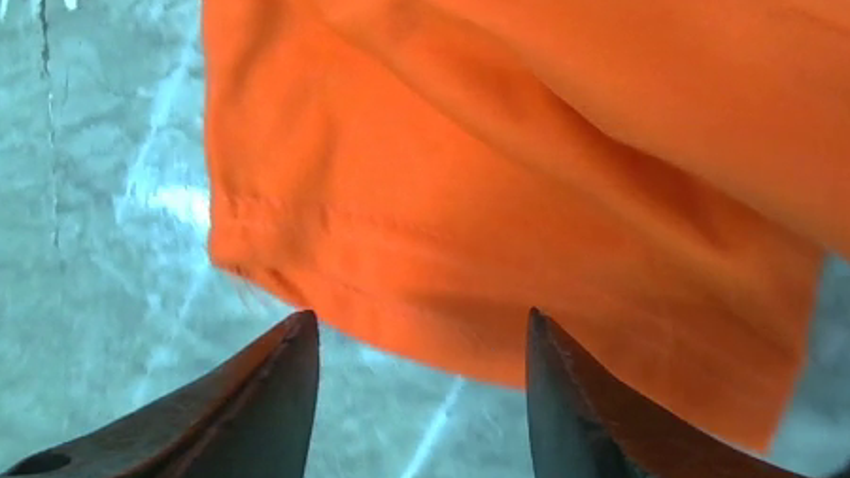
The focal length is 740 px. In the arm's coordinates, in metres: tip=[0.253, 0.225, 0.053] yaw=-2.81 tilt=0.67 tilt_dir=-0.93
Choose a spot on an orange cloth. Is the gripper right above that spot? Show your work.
Orange cloth: pixel (595, 57)
Going straight down, the gripper lands at: (463, 279)
Gap right in the image ≈ 0.030 m
Gap up in the image ≈ 0.054 m
Image right, in the arm's axes = (cos(yaw), sin(yaw)) = (cos(-2.81), sin(-2.81)) = (-0.946, -0.326)
Image up, in the arm's axes = (-sin(yaw), cos(yaw)) = (0.326, -0.946)
Move = gap right * image right + gap up * image up = 0.030 * (-0.946, -0.326) + 0.054 * (0.326, -0.946) = (-0.011, -0.061) m
Target = tip + move = (0.253, 0.225) + (-0.011, -0.061) = (0.242, 0.164) m
Distance to move = sqrt((-0.011)^2 + (-0.061)^2) = 0.062 m
Lined up (within 0.02 m)? 0.062 >= 0.02, so no
